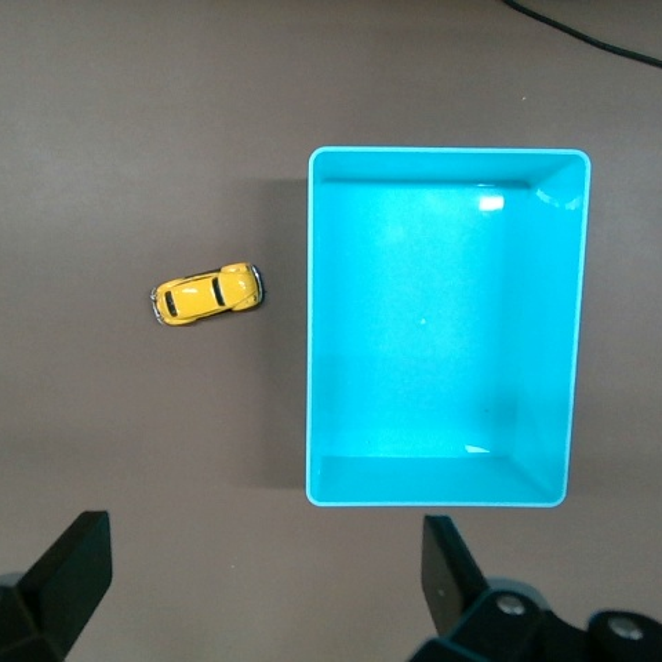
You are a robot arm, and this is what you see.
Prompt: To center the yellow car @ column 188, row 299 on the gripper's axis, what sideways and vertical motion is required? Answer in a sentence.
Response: The end effector points straight at the yellow car @ column 188, row 299 after shifting 10.4 centimetres left and 4.9 centimetres up.

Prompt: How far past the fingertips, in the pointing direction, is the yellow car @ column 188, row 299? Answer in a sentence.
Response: The gripper's remaining advance to be level with the yellow car @ column 188, row 299 is 38.1 centimetres.

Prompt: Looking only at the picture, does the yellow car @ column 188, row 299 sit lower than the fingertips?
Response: No.

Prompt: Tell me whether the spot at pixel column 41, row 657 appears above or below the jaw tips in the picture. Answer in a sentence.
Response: The spot at pixel column 41, row 657 appears below the jaw tips in the picture.

